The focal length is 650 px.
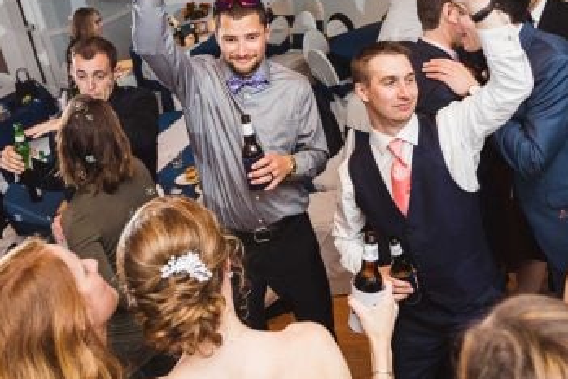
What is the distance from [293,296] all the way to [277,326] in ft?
3.64

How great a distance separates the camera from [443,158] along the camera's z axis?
6.96ft

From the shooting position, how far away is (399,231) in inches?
84.6

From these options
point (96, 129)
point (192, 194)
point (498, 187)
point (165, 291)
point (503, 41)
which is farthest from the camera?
point (192, 194)

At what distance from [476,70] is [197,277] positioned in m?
2.11

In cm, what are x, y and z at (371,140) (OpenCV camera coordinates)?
(31, -17, 219)

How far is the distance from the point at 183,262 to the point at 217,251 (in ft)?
0.31

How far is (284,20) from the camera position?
9614 mm

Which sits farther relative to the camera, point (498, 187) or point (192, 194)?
point (192, 194)

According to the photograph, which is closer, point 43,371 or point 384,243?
point 43,371

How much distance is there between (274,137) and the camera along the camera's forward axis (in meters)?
2.76

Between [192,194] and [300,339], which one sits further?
[192,194]

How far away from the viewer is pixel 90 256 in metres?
2.59

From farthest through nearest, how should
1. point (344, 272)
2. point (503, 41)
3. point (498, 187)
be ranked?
1. point (344, 272)
2. point (498, 187)
3. point (503, 41)

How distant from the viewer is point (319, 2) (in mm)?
11023

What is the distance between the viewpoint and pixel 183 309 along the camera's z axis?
1361 mm

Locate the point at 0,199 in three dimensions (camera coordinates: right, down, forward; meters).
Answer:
(-1.93, 0.06, 4.77)

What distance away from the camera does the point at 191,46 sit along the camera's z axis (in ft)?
29.1

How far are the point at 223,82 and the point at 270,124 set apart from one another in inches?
10.2

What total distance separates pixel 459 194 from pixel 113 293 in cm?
111

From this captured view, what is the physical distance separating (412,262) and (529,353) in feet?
4.42

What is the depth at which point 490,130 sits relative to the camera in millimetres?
2101

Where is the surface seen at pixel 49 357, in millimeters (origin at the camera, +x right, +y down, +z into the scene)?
(-494, 357, 1486)
